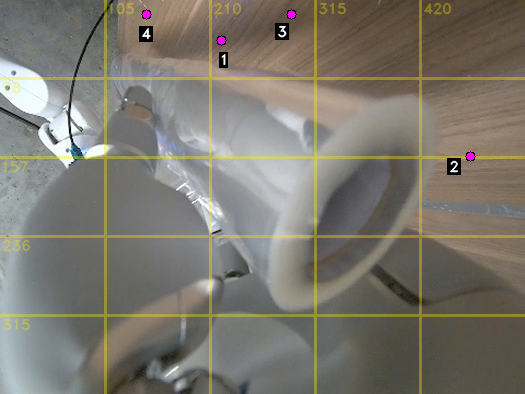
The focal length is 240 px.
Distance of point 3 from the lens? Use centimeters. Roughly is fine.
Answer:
25 centimeters
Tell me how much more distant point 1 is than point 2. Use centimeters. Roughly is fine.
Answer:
5 centimeters
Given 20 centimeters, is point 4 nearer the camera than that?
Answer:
no
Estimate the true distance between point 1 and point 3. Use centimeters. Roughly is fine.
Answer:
11 centimeters
